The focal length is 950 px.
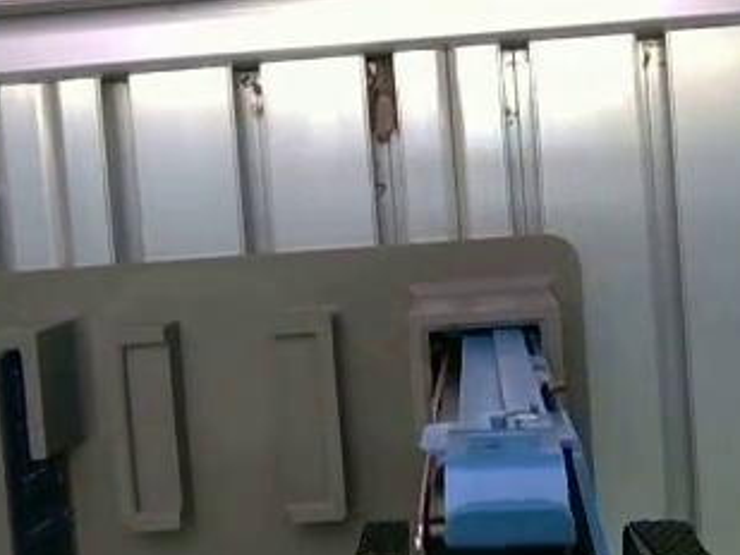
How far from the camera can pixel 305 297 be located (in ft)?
0.919

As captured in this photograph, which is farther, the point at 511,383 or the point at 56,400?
the point at 56,400

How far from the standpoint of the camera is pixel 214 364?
0.936ft

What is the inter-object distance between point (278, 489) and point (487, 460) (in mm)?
163

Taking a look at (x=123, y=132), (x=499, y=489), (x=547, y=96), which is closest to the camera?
(x=499, y=489)

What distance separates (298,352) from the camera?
0.906ft

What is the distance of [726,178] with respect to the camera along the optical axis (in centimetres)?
27.1

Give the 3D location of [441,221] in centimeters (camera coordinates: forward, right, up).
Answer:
(28.1, 2.2, 1.7)

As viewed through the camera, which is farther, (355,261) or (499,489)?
(355,261)

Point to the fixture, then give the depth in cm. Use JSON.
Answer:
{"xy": [231, 331], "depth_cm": 28.4}

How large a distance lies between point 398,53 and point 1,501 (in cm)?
17.8

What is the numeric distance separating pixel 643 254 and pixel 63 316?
17.2cm

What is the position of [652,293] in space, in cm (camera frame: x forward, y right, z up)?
(27.7, 8.4, -0.5)

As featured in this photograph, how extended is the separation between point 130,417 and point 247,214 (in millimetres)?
67

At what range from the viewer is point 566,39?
10.67 inches

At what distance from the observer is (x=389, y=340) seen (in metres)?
0.278

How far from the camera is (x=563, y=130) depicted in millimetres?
274

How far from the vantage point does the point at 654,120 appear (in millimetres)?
274
